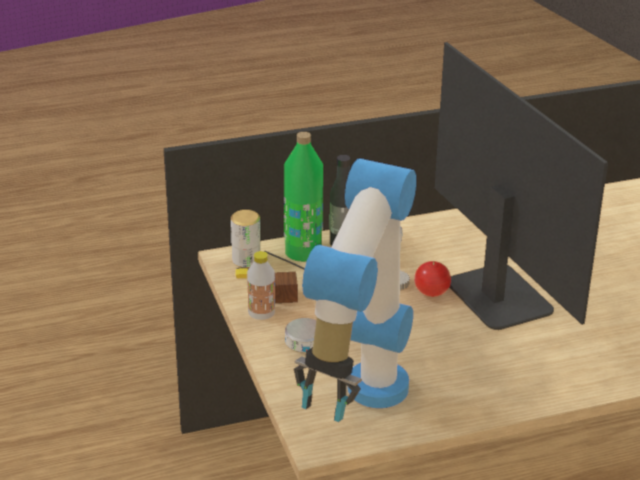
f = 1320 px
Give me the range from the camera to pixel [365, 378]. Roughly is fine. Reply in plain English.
Maybe 2.6 m.
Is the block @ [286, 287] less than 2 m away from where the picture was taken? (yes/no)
No
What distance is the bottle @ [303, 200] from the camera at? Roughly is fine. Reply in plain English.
The camera is 3.0 m from the bottle @ [303, 200].
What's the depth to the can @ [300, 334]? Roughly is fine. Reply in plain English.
2.8 m, roughly.
